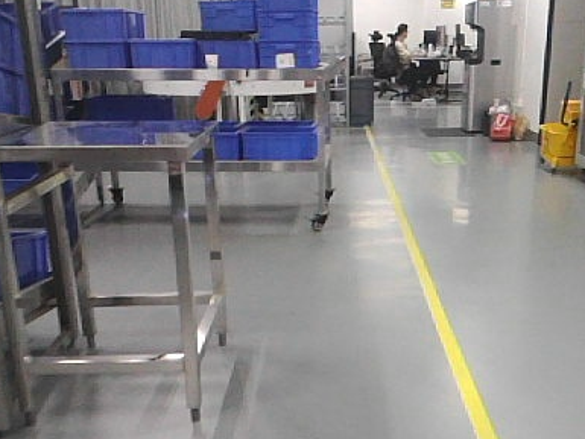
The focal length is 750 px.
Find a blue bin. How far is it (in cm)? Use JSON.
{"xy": [149, 52], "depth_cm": 403.0}
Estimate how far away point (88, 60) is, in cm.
407.0
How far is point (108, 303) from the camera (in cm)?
260.0
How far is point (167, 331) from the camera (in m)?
2.732
